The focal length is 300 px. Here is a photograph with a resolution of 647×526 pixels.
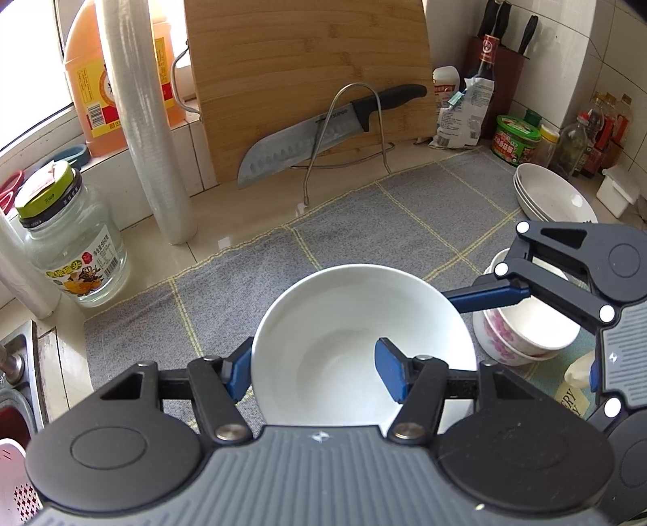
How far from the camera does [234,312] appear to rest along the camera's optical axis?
286 mm

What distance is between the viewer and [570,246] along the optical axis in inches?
4.47

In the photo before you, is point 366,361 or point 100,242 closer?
point 366,361

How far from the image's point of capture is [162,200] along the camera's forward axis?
29.2 centimetres

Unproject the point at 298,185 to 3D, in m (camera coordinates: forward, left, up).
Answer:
(0.413, 0.030, 0.122)

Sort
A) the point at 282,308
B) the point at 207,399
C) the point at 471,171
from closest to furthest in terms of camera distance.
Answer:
the point at 207,399 < the point at 282,308 < the point at 471,171

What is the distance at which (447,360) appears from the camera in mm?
147

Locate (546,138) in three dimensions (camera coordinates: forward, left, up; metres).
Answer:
(0.466, -0.489, 0.287)

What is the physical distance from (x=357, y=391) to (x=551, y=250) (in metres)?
0.129

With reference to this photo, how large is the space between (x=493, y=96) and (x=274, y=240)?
560mm

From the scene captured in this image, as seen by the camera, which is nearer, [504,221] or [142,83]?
[142,83]

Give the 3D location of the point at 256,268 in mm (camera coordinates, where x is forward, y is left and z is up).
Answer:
(316, 67, 4)

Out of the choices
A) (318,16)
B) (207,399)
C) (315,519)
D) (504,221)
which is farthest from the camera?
(504,221)

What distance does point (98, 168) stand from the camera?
0.277 meters

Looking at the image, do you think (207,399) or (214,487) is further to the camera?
(207,399)

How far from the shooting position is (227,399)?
2.98 inches

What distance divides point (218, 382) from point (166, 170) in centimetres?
26.4

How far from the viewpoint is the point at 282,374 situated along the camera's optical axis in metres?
0.149

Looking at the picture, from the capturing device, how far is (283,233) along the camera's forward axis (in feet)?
1.123

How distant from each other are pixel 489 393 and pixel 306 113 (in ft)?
1.144

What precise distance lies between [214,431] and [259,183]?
1.300ft

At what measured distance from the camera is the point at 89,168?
10.58 inches

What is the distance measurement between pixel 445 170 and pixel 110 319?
0.533m
